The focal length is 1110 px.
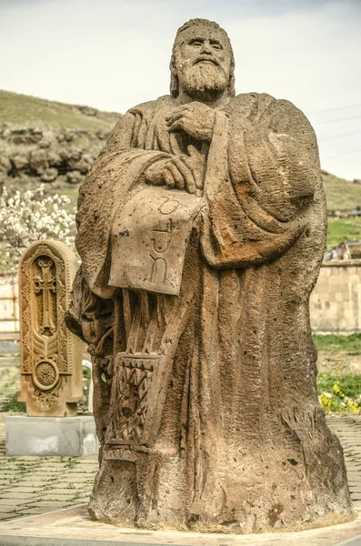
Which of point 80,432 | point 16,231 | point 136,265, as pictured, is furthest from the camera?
point 16,231

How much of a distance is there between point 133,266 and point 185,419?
0.89 m

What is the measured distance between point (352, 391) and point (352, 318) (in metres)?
17.6

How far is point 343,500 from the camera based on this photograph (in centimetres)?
629

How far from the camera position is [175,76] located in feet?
22.1

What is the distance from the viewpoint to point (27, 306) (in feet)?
41.5

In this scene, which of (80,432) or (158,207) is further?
(80,432)

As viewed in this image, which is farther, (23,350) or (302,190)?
(23,350)

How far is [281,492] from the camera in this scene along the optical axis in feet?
19.6

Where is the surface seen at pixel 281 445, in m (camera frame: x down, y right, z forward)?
(0.95, 0.56, 6.12)

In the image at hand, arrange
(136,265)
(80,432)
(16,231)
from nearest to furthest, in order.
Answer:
(136,265) → (80,432) → (16,231)

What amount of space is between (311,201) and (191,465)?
1612 mm

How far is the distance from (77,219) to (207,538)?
1.96m

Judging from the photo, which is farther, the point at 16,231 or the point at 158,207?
the point at 16,231

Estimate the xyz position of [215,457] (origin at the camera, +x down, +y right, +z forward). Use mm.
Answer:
(994, 192, 5992)

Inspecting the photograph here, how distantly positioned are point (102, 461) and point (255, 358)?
107 cm

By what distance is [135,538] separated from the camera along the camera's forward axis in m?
5.67

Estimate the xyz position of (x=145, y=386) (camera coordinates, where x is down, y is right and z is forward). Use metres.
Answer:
(0.61, -0.19, 6.01)

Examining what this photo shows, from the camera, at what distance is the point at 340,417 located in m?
15.0

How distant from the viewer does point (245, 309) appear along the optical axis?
6.15m

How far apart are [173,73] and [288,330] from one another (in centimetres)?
174

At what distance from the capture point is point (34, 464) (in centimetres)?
1153

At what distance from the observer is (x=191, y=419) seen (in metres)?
6.04
